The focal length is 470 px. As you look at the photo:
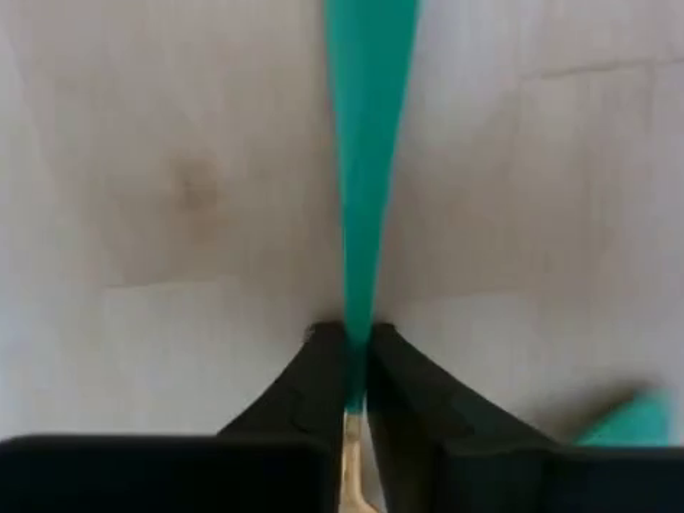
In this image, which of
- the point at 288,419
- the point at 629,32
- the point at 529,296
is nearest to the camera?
the point at 288,419

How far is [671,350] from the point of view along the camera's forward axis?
4.53 inches

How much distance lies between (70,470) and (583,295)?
105mm

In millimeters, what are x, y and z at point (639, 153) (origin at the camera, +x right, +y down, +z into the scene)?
(59, -20, 95)

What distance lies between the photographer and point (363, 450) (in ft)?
0.370

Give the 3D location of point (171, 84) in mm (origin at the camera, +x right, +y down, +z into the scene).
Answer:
(-32, -33, 86)

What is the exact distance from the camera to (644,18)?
0.282 feet

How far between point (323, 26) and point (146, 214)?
51 mm

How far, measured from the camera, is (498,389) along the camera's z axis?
11.7 centimetres

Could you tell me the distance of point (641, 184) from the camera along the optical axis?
0.098 metres

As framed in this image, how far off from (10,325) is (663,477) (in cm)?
12.1

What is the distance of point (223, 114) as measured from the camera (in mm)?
88

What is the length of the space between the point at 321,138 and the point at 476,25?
0.034 meters

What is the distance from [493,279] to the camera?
0.344 feet

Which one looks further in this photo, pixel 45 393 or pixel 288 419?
pixel 45 393

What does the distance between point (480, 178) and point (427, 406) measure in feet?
0.164

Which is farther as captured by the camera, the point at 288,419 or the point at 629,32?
the point at 629,32

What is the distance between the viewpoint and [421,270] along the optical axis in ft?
0.338

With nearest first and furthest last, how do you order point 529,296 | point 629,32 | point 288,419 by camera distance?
point 288,419, point 629,32, point 529,296

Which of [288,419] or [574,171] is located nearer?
[288,419]

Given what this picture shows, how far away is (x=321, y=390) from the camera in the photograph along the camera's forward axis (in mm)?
69

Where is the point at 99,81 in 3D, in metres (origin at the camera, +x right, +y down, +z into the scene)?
(-0.046, -0.033, 0.085)

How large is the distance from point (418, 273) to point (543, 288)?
0.028 m
